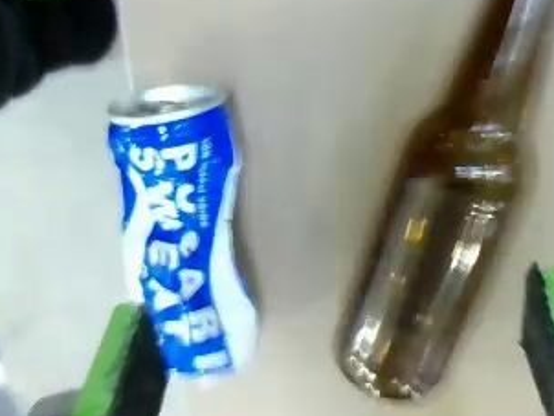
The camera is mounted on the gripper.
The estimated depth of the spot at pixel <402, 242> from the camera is 25 centimeters.
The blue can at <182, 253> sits 28 centimeters from the camera.
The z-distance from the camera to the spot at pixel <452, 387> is 32 centimeters.
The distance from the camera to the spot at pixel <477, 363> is 31 centimeters.
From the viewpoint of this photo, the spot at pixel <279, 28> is 28 centimeters away.
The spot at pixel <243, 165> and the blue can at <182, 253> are 5 centimeters apart.
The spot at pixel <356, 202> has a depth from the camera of 30 centimeters.
